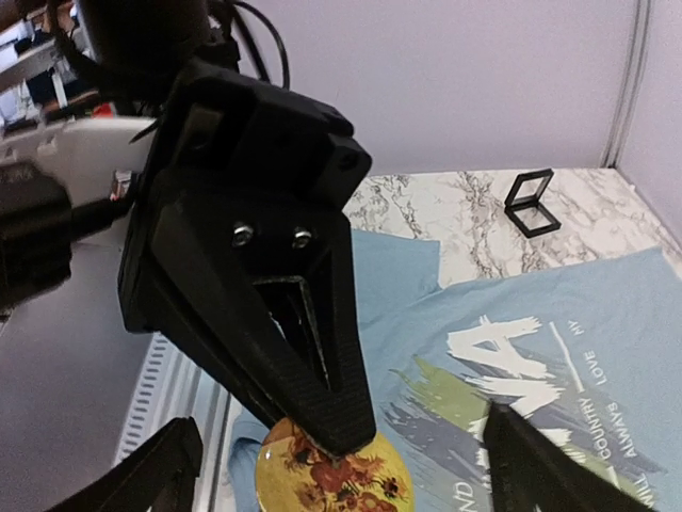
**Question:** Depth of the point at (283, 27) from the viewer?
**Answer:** about 0.531 meters

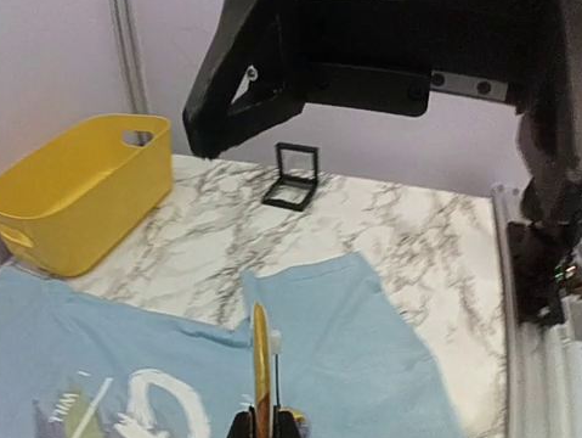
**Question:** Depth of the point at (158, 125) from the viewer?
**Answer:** about 0.661 meters

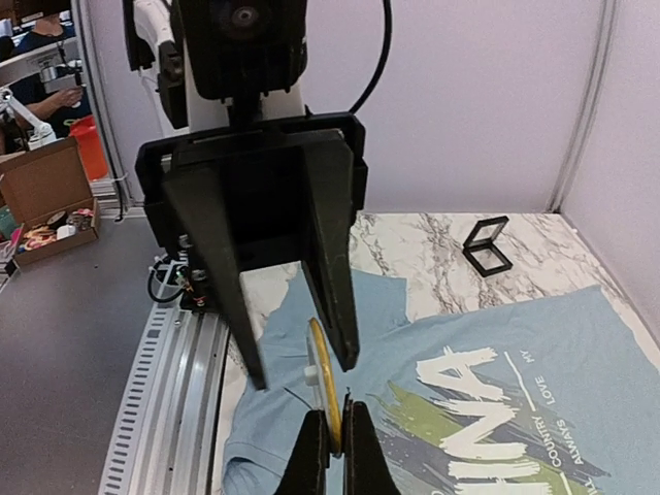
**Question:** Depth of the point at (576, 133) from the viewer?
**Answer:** about 0.647 meters

